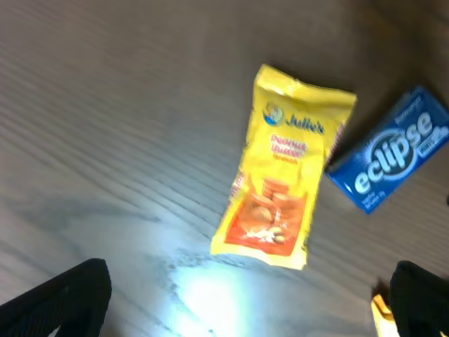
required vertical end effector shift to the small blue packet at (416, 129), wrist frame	up: 1.3 cm
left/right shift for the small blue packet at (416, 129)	right: 10.3 cm
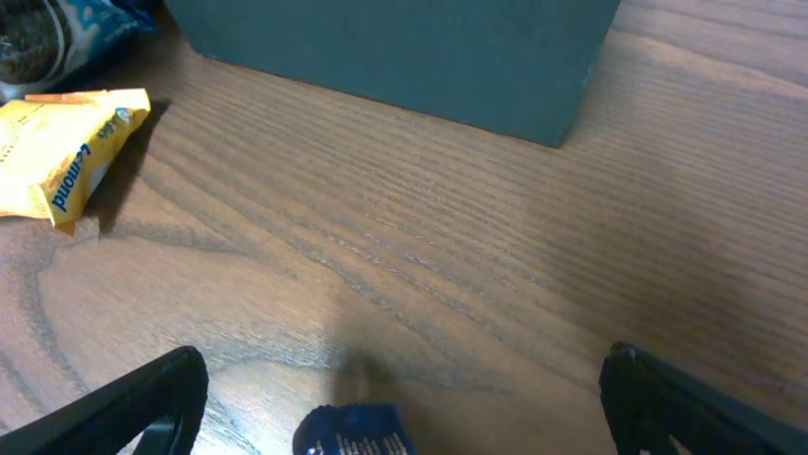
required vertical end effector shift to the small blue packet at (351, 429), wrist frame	down: 3.1 cm
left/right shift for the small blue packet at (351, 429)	left: 1.4 cm
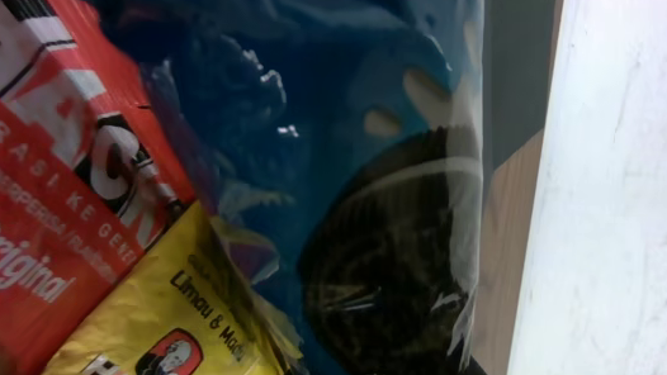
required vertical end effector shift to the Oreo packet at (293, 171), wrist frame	up: 5.2 cm
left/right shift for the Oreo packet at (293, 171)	left: 1.2 cm
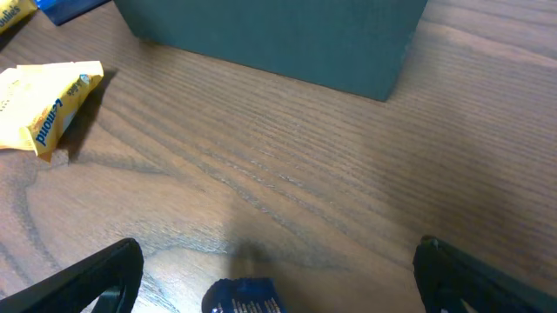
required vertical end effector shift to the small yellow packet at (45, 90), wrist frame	up: 3.5 cm
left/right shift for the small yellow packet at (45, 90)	left: 14.5 cm
